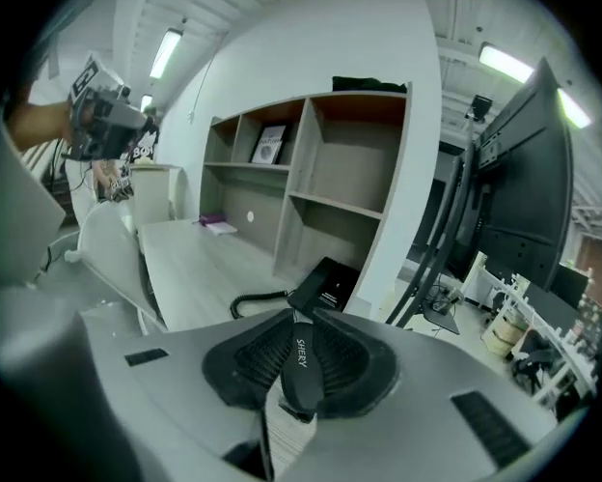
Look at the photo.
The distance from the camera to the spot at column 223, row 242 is 61.3 cm.
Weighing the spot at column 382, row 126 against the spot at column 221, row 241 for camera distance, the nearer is the spot at column 382, row 126.
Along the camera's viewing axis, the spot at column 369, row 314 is 38.9 cm out.
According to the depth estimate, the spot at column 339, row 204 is 31.8 cm from the camera.
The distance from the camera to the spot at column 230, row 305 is 31.7 cm.
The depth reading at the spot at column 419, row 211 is 32.3 cm.
